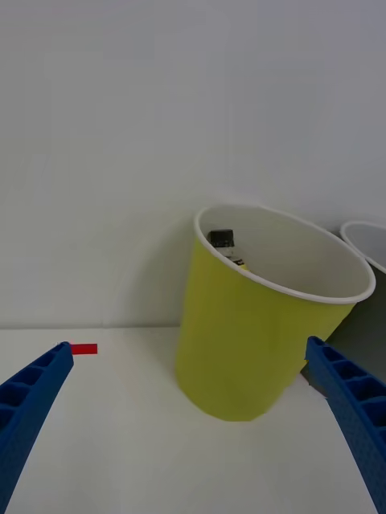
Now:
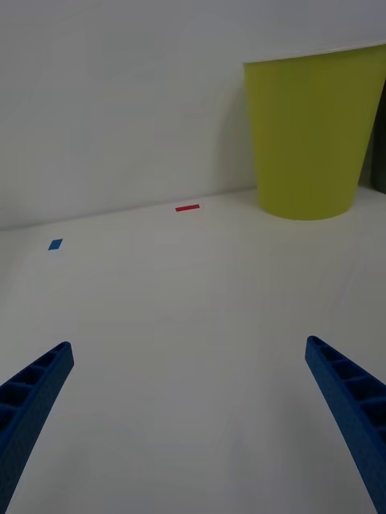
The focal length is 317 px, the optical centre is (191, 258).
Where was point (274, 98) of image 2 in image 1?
[229, 305]
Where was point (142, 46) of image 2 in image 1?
[66, 147]
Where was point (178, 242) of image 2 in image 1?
[51, 444]
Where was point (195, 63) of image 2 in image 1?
[136, 186]
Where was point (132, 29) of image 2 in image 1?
[56, 121]
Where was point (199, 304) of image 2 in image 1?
out of view
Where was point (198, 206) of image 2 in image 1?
[95, 347]
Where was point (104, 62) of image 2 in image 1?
out of view
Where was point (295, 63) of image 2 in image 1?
[269, 290]
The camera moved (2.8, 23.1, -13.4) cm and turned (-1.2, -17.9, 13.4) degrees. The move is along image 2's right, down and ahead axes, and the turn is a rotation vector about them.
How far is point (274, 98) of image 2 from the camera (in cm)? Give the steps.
Same point in image 1: (229, 305)
Lens distortion: small
Without the rotation = (229, 305) rotated by (1.2, 17.9, -13.4) degrees = (346, 279)
Shift in y = 279 − 98 = 181 px
Pixels from centre = 279 − 258 = 21 px
Depth = (focal length × move down − pixels from centre × move ahead) / shift = (317 × 23.1 − 21 × (-13.4)) / 181 = (7322.7 − (-281.4)) / 181 = 7604.1 / 181 = 42.0 cm
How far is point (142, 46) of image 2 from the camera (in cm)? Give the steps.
Same point in image 1: (66, 147)
Lens distortion: small
Without the rotation = (66, 147) rotated by (1.2, 17.9, -13.4) degrees = (149, 167)
Shift in y = 167 − 46 = 121 px
Pixels from centre = 167 − 258 = -91 px
Depth = (focal length × move down − pixels from centre × move ahead) / shift = (317 × 23.1 − (-91) × (-13.4)) / 121 = (7322.7 − 1219.4) / 121 = 6103.3 / 121 = 50.4 cm
